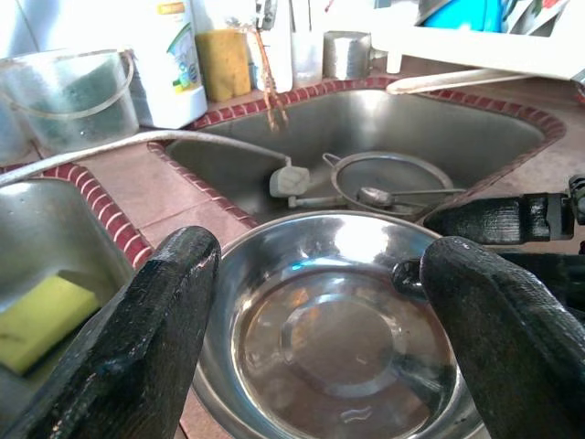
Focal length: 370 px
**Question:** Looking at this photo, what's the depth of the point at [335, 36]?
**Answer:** 59.8 centimeters

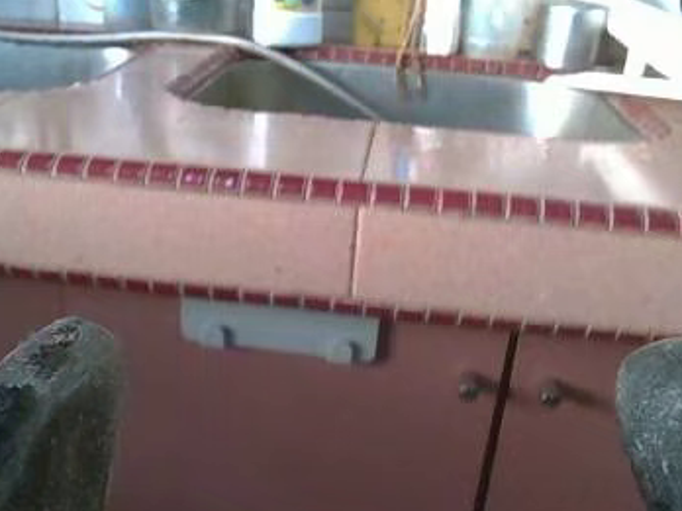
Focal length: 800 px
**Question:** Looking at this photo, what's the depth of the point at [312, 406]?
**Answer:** 58.9 centimeters

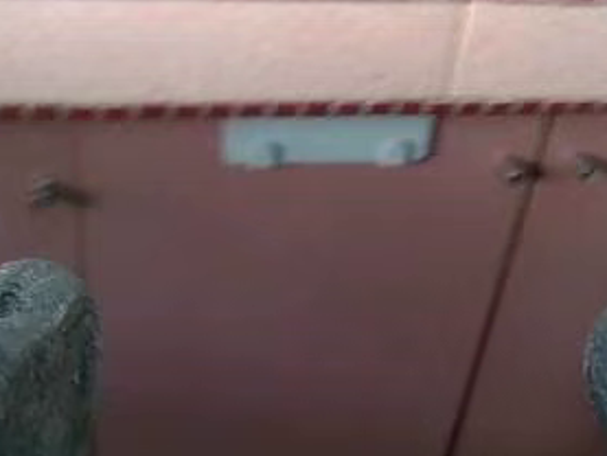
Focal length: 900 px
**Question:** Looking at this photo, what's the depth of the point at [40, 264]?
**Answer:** 9.9 centimeters

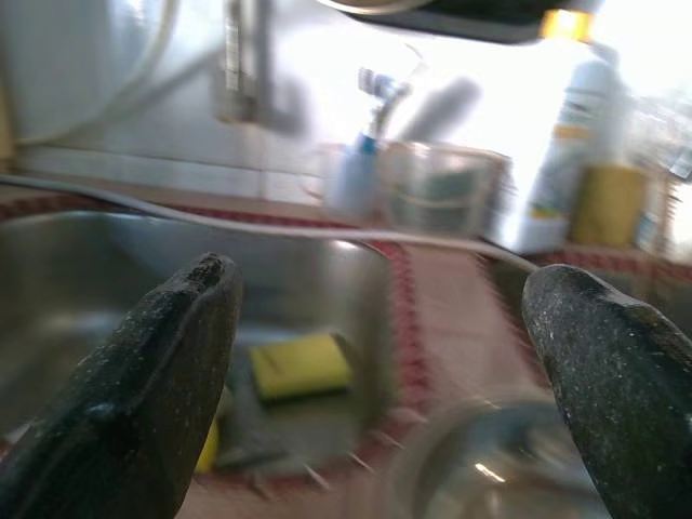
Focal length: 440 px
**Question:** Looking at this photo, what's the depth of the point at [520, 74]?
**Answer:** 43.8 centimeters

